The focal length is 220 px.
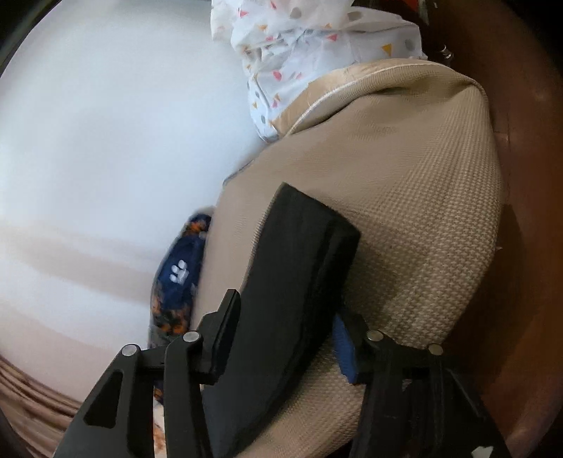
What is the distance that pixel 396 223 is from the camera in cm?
11.3

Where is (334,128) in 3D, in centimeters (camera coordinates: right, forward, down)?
(6.7, 23.5, -13.5)

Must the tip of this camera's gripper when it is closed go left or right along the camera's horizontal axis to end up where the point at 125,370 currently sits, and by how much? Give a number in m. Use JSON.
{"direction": "left", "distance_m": 0.055}

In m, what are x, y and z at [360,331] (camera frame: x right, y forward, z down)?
(0.033, 0.079, 0.037)

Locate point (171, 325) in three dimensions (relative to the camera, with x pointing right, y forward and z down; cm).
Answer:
(-36.3, 62.5, 28.6)

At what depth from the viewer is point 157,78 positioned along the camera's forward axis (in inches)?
20.56

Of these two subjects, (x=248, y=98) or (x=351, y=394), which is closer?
(x=351, y=394)

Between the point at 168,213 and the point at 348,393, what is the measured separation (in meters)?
0.754

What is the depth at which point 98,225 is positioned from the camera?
1.942 feet

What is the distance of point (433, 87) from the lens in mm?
158

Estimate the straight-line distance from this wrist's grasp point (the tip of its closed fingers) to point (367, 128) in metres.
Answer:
0.194

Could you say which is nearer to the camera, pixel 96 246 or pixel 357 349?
pixel 357 349

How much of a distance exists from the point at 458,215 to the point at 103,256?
942 millimetres

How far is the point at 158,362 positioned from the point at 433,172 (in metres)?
0.170

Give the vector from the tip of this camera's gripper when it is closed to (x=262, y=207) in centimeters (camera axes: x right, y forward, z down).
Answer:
(-2.4, 15.4, -7.9)

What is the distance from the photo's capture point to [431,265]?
0.088 m

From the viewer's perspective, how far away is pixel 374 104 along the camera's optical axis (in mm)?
216

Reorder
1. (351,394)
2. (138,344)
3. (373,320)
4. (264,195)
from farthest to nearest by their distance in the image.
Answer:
(138,344), (264,195), (373,320), (351,394)

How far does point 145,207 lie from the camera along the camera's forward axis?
2.130 ft

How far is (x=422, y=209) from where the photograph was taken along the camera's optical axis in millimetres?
101

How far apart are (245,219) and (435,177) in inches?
10.67

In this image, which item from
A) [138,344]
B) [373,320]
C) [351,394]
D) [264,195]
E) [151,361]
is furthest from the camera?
[138,344]

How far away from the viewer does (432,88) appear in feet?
0.524

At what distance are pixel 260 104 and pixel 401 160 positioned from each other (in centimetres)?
57.1

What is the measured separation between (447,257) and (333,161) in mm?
151

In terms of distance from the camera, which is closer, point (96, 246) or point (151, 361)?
point (151, 361)

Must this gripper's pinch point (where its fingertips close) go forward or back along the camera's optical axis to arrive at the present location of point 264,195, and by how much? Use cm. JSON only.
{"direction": "forward", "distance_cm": 16.5}
